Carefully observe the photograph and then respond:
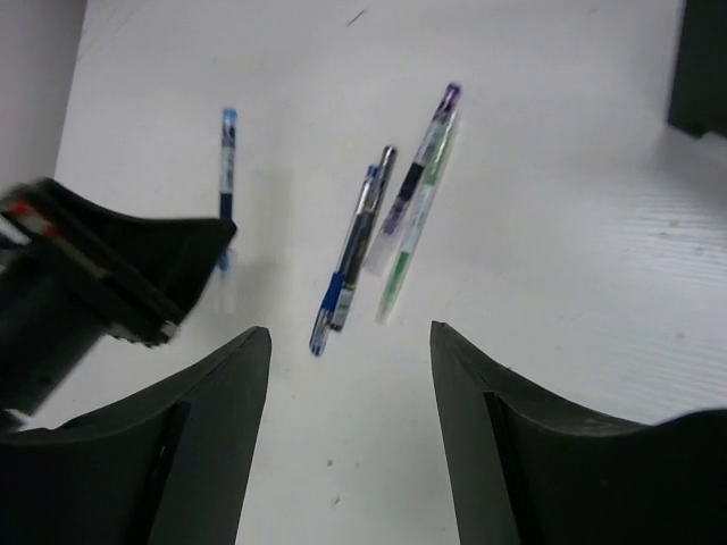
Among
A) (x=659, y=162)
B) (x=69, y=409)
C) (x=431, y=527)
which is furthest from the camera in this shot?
(x=69, y=409)

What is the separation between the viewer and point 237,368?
11.3cm

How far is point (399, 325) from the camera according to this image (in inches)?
12.43

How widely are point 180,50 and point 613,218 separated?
0.468 metres

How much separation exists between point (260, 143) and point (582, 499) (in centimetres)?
40.0

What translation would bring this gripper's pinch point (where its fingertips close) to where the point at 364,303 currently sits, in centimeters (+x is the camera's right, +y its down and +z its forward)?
(0.4, 0.1, 18.3)

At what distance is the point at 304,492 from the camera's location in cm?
34.4

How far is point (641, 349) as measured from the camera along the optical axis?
0.786ft

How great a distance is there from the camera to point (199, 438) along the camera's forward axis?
3.43 inches

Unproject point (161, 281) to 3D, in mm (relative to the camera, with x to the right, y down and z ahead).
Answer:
(-114, 3, 251)

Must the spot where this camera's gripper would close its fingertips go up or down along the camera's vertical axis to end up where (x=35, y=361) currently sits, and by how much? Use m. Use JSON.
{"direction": "down", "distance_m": 0.019}

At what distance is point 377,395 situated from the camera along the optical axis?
31.9 cm

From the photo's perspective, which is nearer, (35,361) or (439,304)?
(35,361)

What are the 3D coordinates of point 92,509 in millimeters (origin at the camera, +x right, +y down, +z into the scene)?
(-35, 30, 57)

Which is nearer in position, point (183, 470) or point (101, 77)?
point (183, 470)

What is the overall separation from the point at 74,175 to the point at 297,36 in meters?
0.378

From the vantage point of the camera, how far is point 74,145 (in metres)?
0.589

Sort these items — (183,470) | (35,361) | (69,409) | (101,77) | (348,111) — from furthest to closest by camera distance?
(101,77) > (69,409) > (348,111) > (35,361) > (183,470)

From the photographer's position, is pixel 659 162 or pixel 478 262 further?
pixel 478 262

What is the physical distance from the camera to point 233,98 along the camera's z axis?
0.431 m

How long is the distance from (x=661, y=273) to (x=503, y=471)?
8.54 inches

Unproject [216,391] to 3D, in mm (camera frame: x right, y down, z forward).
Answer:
(-32, 25, 96)

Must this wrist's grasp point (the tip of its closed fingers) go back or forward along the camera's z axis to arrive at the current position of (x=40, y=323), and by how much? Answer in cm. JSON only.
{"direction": "forward", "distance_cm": 5.2}

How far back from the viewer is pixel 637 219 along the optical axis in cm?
24.6

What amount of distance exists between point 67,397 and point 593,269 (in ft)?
1.917

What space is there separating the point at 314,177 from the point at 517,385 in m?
0.306

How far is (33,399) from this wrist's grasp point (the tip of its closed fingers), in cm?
16.0
